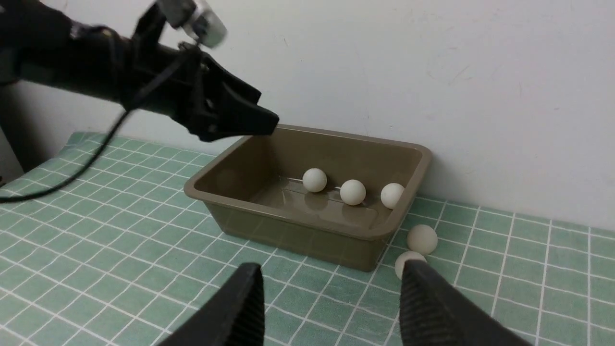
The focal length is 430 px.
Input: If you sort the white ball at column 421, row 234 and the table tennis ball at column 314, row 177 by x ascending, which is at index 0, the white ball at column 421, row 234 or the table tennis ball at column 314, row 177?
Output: The table tennis ball
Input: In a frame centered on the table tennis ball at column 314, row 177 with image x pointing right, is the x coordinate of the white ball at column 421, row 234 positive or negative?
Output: Positive
